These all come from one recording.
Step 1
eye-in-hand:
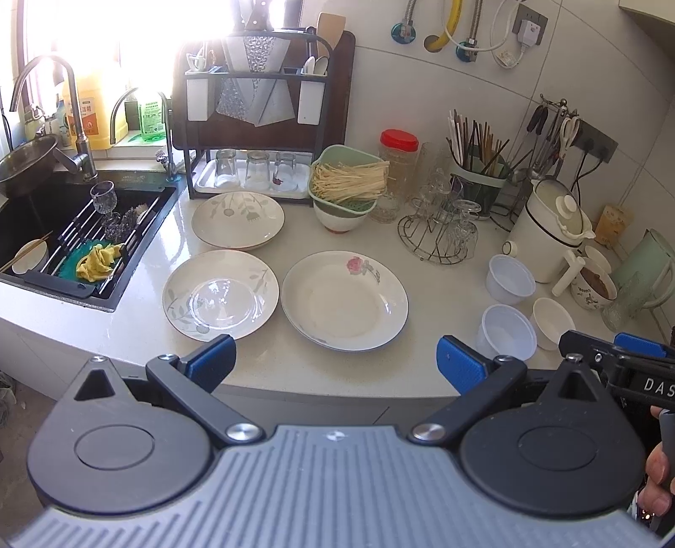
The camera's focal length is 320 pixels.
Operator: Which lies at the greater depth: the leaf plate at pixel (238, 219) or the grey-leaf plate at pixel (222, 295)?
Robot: leaf plate
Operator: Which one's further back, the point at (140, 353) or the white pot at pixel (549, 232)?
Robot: white pot at pixel (549, 232)
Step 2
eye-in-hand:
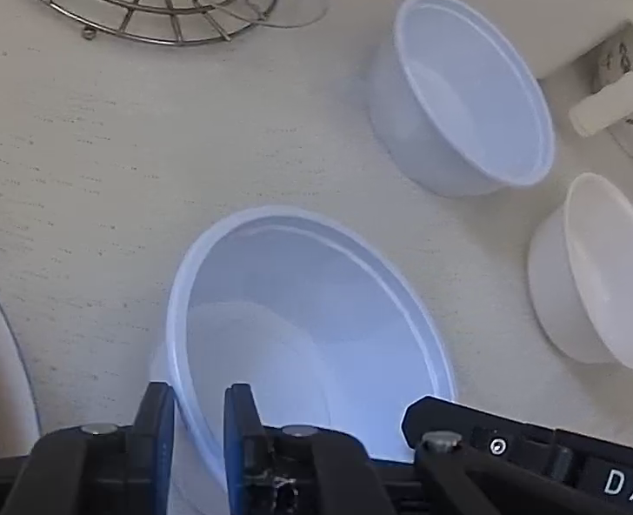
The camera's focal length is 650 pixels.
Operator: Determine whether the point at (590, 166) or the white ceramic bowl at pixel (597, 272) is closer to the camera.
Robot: white ceramic bowl at pixel (597, 272)
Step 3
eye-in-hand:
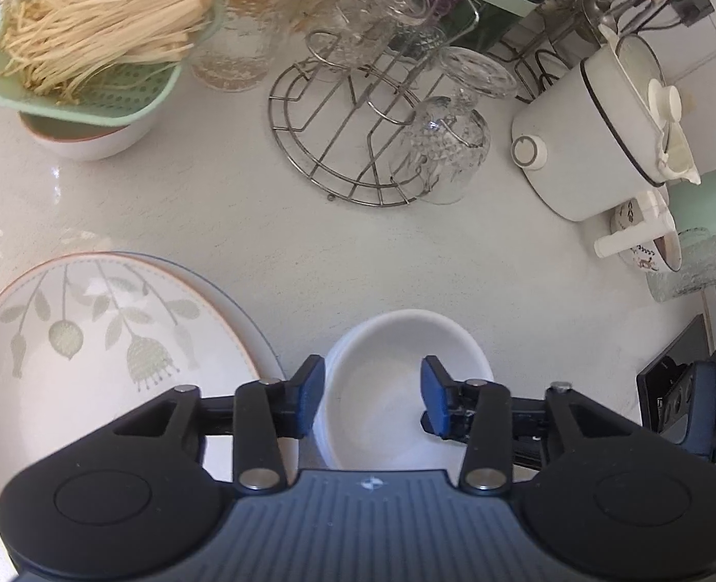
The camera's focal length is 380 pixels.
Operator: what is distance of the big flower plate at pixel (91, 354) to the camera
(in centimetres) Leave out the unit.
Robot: 17.9
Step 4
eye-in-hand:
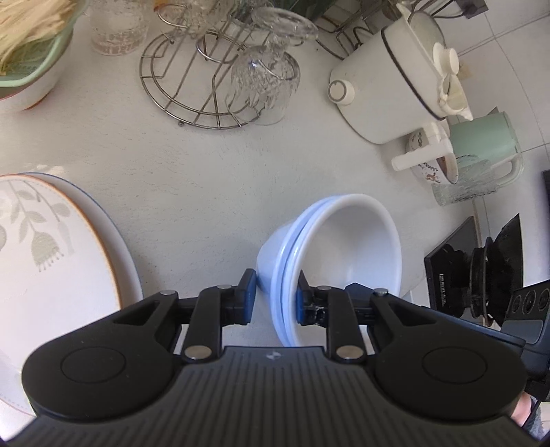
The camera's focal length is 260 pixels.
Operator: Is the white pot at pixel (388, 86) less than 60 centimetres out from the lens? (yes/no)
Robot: yes
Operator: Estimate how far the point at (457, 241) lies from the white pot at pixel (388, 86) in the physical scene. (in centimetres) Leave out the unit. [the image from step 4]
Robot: 47.7
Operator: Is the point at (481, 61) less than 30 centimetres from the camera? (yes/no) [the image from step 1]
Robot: no
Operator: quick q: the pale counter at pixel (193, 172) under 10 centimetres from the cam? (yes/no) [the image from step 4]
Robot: no
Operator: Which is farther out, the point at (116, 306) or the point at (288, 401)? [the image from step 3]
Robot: point at (116, 306)
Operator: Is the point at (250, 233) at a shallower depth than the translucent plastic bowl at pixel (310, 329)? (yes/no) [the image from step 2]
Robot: yes
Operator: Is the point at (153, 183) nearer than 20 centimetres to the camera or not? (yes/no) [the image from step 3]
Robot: no
